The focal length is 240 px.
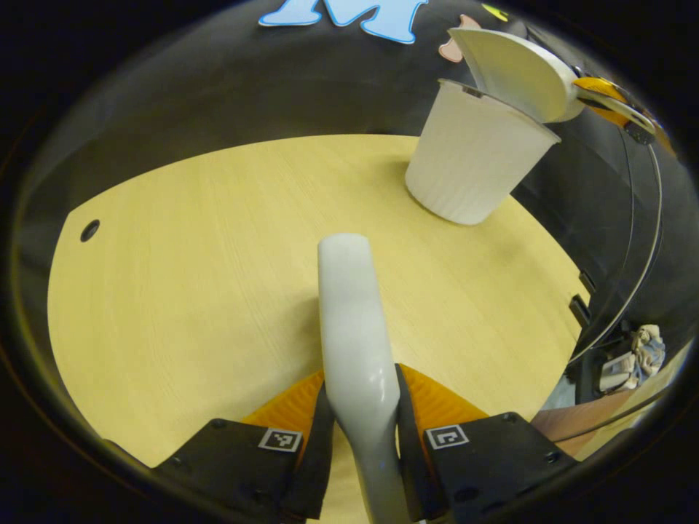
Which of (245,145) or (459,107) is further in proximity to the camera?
(245,145)

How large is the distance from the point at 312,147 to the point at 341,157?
0.244ft

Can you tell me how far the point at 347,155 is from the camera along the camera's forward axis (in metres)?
0.439

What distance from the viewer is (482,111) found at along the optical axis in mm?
189

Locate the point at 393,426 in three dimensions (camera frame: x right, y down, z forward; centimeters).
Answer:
(2.2, 10.2, 9.3)

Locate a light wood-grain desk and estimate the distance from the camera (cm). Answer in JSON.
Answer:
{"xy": [187, 276], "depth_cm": 23.1}

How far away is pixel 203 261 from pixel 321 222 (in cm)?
17.1

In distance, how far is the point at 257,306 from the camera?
0.768 feet

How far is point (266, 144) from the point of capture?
0.415 metres

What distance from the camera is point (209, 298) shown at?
0.224 m

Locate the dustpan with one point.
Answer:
(513, 73)

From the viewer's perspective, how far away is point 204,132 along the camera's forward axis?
317 mm

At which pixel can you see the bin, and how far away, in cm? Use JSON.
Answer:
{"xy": [470, 164], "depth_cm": 26.4}

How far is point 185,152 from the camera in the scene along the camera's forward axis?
330 millimetres

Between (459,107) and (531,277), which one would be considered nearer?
(459,107)

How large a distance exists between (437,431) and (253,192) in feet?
1.256

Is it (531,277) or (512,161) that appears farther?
(531,277)

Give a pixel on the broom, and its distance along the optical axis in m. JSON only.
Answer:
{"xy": [354, 328], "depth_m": 0.123}

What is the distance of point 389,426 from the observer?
92 millimetres

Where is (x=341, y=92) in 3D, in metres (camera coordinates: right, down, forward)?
(-0.023, -0.416, 0.368)

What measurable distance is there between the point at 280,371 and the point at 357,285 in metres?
0.141
